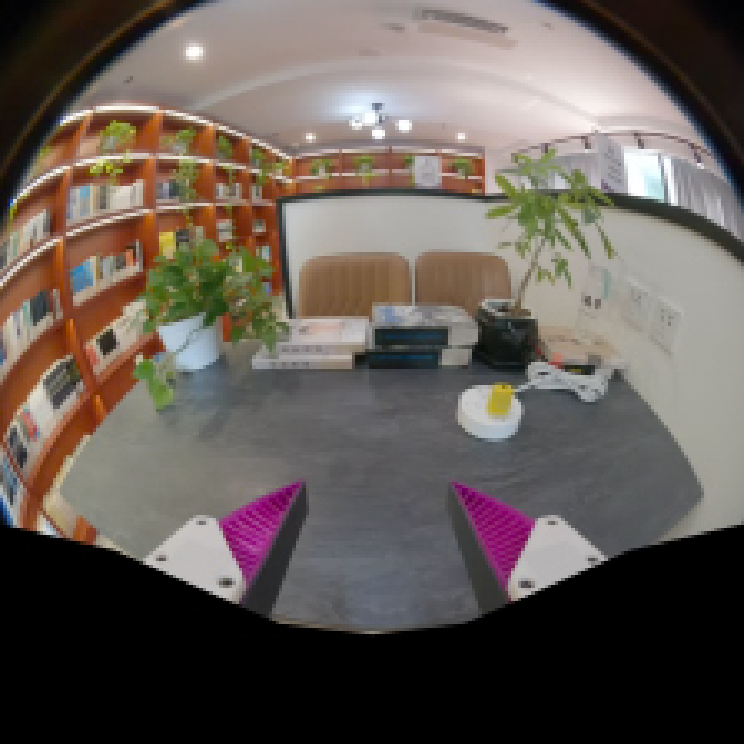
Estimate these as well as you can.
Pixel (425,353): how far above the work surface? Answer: Its height is 1.2 in.
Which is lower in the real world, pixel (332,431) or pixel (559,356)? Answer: It's pixel (332,431).
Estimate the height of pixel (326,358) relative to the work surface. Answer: Its height is 0.9 in.
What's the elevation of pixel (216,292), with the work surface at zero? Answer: Its height is 6.7 in.
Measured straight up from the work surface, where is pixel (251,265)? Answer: It's 8.1 in up.
